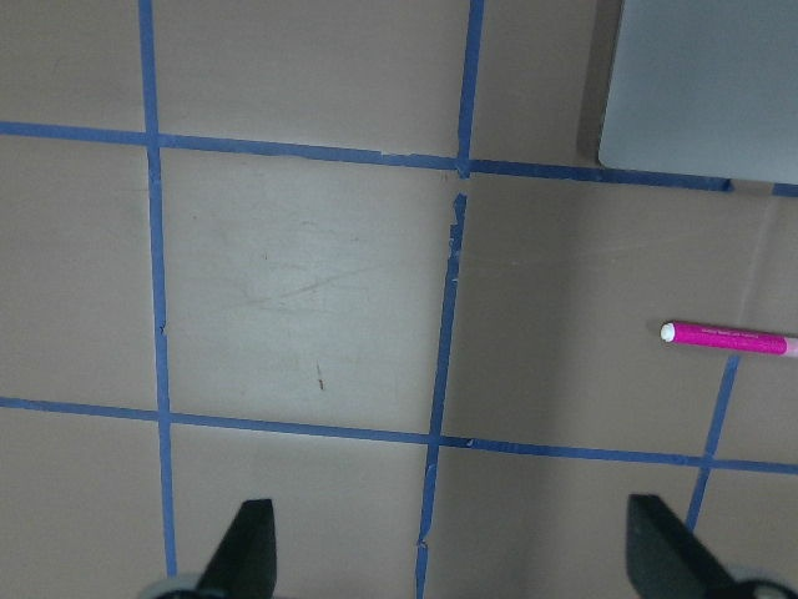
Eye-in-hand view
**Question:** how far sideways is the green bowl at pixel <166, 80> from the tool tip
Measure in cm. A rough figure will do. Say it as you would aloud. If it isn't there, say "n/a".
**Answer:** n/a

